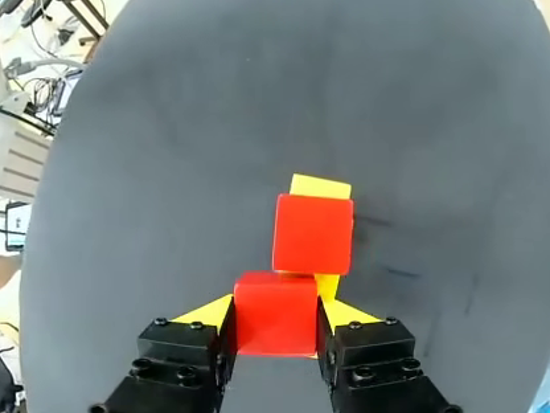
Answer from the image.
Operator: How wide does the placed red cube at (314, 227) measure (centimeters)? Roughly is fine.
Robot: 3 centimeters
Operator: Depth reading at the placed red cube at (314, 227)?
(A) 11 centimeters
(B) 22 centimeters
(C) 44 centimeters
Robot: A
